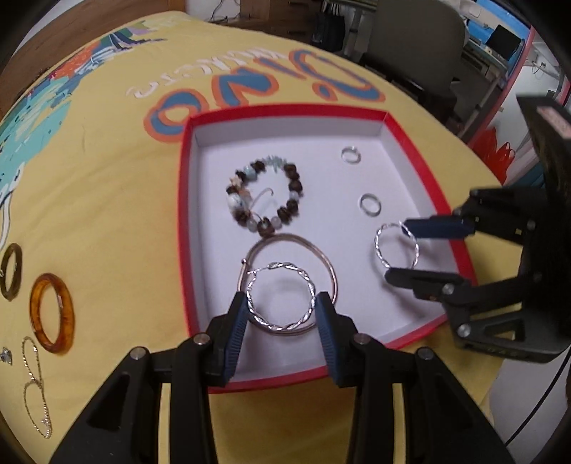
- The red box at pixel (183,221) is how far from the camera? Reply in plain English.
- It's roughly 127 mm from the lens.
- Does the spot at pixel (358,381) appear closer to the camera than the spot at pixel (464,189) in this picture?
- yes
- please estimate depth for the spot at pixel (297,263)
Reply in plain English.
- Somewhere near 154 mm.
